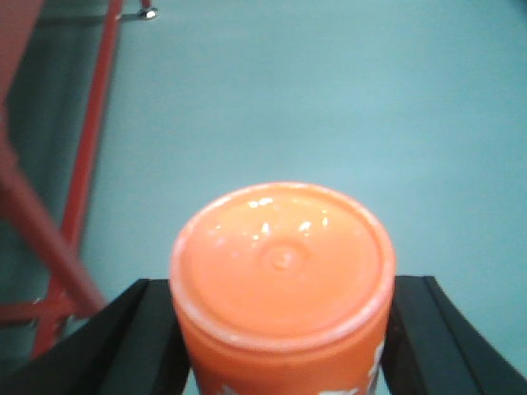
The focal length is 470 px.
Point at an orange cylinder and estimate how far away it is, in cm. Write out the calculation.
Pixel: (283, 281)
Endpoints: (172, 302), (391, 302)
Apparent size = 391 - 172 = 219 px
Physical size: about 5.2 cm
Depth = focal length * physical size / apparent size = 470 * 5.2 / 219 = 11.2 cm
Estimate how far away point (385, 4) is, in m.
2.134
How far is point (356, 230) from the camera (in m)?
0.126
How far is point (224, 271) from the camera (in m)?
0.114
